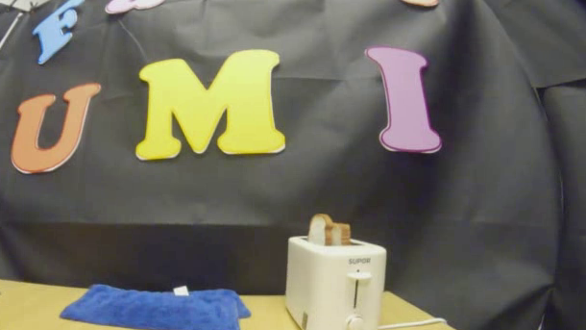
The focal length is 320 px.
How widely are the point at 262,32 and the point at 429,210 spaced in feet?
2.19

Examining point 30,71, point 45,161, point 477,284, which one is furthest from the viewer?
point 30,71

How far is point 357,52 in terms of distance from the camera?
78.5 centimetres

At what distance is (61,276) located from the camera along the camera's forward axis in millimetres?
652

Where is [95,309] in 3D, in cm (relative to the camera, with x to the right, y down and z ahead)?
(-35.2, 27.4, 42.7)

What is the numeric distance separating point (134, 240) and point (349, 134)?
58.1 cm

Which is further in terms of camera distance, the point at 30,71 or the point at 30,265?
the point at 30,71

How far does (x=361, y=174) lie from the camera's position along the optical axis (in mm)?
708

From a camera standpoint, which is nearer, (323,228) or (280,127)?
(323,228)

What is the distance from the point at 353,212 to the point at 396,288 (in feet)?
0.79

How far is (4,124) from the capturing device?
80.6 centimetres

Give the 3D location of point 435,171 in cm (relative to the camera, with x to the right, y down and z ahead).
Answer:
(34.1, -0.9, 71.1)

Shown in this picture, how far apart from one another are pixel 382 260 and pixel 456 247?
362mm

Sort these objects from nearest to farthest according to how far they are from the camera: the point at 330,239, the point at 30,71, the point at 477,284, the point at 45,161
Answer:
the point at 330,239 < the point at 477,284 < the point at 45,161 < the point at 30,71

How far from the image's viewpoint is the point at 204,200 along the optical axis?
0.70 meters

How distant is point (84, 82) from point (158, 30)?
29.6 cm

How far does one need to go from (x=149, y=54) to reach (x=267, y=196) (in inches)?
23.53

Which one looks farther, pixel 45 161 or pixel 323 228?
pixel 45 161

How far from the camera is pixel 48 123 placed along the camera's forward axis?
790 mm

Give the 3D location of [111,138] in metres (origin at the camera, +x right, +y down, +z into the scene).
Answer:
(-0.464, -0.113, 0.753)

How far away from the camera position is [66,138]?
76.6 cm

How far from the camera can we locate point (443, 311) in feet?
2.15

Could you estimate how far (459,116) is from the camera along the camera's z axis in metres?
0.73
